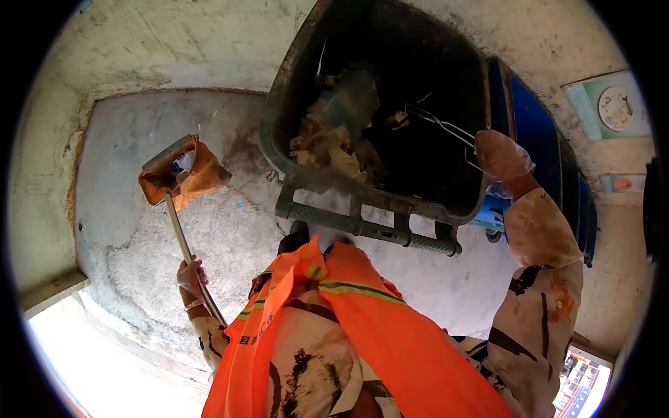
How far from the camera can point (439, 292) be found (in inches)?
68.56

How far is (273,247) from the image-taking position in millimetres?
1368

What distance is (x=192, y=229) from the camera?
1.239m

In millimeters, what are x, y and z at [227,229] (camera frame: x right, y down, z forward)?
(-705, 120, 1294)

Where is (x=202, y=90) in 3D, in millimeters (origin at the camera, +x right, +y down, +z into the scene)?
(-975, -894, 1175)

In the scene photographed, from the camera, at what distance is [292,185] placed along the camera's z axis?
1.223ft

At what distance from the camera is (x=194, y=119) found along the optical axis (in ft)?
3.842

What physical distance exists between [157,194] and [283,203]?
72.1cm

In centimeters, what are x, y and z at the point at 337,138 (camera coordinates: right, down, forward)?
(1.0, -26.0, 74.1)

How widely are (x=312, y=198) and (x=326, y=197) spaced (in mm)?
93

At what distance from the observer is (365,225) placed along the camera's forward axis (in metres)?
0.363

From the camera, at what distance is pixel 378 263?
1589 millimetres

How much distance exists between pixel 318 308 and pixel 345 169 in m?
0.560

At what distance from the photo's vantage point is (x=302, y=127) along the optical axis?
72.6cm

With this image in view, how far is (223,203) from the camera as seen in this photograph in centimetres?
128.2

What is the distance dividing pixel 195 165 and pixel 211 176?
0.662 ft

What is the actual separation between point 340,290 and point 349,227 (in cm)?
10.6

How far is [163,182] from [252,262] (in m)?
0.764
